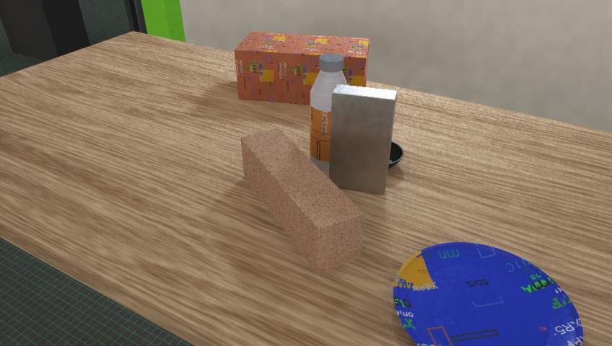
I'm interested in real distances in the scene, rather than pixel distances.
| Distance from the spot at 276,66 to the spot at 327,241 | 40 centimeters |
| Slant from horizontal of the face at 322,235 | 90° |
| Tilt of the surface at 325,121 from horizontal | 90° |
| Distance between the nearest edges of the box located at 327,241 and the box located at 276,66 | 20 centimeters |
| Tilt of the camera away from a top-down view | 56° |
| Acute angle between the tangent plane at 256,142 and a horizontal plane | 0° |
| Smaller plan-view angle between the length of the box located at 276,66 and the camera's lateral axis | 10° |
